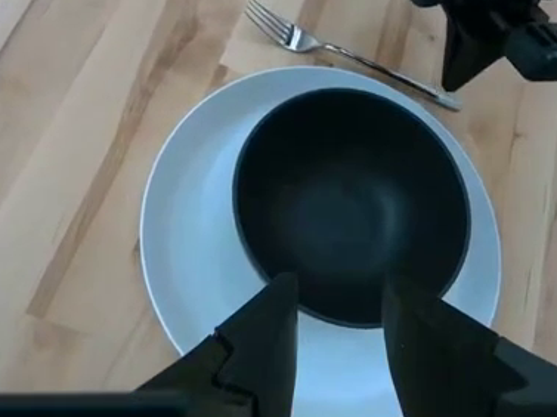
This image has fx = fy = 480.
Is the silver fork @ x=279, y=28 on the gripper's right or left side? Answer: left
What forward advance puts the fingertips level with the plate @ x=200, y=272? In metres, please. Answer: 0.188 m
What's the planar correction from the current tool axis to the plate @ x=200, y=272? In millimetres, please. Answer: left 76 mm, down 90 mm
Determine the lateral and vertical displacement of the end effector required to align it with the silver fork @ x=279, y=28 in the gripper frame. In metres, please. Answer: left 0.027 m, up 0.064 m
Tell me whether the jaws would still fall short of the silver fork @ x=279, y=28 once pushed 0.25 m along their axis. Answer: yep
